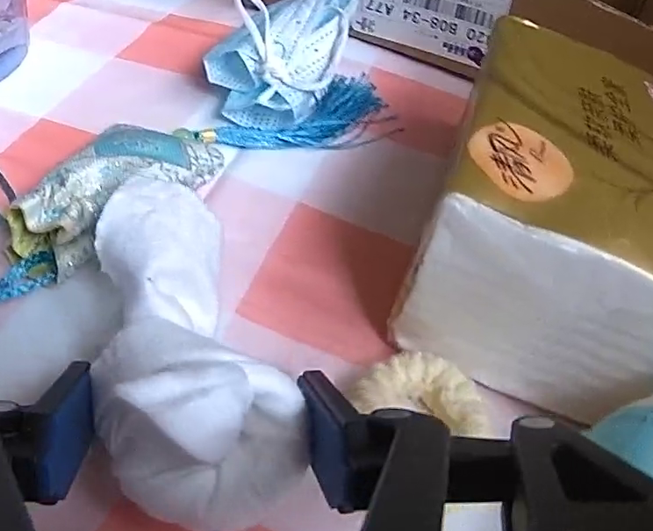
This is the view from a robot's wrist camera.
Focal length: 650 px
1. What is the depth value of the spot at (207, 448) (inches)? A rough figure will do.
about 4 inches
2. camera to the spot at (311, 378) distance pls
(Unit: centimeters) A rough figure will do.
about 13 centimeters
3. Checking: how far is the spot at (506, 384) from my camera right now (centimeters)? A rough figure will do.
about 19 centimeters
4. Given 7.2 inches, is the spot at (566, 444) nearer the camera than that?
yep
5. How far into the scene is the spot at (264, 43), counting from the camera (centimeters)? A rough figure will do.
about 24 centimeters
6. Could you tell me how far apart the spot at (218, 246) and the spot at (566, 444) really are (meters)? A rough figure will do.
about 0.11 meters
